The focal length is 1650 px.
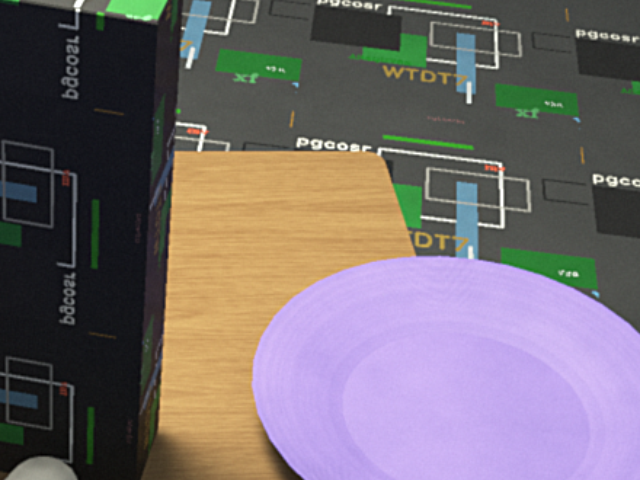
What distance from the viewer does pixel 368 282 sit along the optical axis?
1.055 metres

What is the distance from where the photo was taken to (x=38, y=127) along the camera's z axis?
777 millimetres

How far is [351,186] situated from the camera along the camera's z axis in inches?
46.19

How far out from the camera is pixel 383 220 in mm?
1144

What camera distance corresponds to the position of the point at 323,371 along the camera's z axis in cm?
99.8

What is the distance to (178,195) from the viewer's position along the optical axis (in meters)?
1.143

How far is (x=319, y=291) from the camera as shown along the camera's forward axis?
1.038 m

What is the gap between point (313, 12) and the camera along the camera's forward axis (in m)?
1.373
